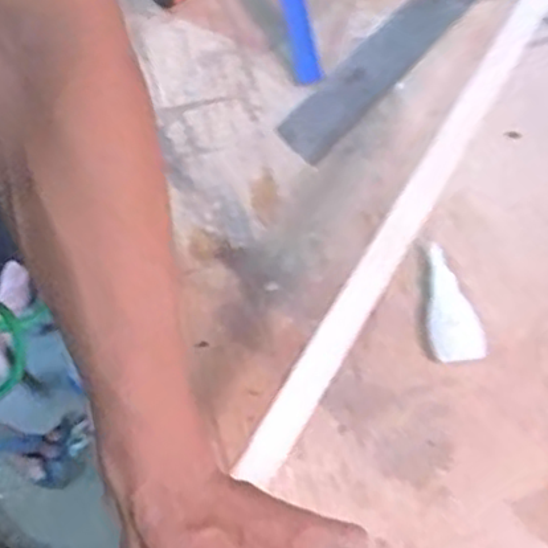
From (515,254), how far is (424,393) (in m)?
0.135

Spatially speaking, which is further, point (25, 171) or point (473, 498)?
point (473, 498)

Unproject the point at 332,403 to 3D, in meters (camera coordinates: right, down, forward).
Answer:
(0.039, 0.087, 0.598)

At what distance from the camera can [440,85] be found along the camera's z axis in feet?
2.242

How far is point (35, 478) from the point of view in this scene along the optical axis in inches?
50.86

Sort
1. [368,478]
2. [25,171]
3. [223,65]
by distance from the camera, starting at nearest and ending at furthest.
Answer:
[25,171] → [368,478] → [223,65]

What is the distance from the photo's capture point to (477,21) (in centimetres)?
71.7

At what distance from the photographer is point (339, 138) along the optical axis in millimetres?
674

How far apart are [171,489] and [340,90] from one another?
1.266 feet

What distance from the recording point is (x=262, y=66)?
2.226 ft

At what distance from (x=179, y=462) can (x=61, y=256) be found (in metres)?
0.128

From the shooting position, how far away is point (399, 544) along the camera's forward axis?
1.884 feet

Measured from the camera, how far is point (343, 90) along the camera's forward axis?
26.89 inches

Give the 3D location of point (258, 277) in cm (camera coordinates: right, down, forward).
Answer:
(-1.3, 0.0, 61.7)

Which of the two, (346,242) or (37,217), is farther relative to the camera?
(346,242)

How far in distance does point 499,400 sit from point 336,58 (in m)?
0.298

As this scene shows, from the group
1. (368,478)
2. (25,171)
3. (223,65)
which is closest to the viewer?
(25,171)

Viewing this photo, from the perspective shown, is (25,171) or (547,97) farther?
(547,97)

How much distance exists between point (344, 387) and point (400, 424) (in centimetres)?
4.4

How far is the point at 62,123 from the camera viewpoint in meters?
0.344

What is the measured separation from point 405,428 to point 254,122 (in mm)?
258

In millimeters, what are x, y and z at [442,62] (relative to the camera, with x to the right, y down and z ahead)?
(146, -185, 701)

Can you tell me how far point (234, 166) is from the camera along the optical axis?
2.093 ft
